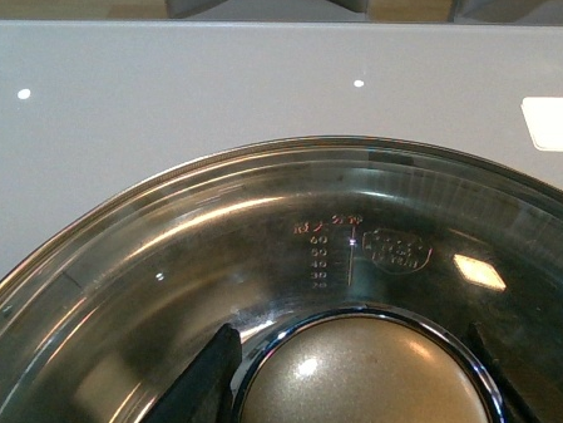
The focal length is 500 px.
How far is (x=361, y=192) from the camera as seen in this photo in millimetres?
189

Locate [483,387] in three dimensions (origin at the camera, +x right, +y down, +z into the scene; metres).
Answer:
(0.032, 0.028, 0.078)

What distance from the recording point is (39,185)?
1.322ft

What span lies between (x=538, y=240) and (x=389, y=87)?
307 mm

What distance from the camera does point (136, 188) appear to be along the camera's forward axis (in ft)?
0.586

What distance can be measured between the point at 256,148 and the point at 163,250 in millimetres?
51

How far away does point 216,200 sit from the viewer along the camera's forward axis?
18.6 cm

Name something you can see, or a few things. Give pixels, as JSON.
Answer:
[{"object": "glass lid", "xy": [404, 216]}]

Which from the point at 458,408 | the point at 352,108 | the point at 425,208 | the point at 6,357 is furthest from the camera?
the point at 352,108

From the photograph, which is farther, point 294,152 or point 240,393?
point 294,152

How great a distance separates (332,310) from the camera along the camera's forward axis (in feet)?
0.285

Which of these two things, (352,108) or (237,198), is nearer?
(237,198)

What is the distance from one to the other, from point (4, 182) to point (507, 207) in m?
0.379

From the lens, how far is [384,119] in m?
0.427

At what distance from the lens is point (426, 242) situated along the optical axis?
0.610ft

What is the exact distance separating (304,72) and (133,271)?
1.129 ft

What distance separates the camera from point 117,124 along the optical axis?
0.444m

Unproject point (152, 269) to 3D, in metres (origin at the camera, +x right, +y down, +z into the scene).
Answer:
(-0.046, 0.021, 0.180)
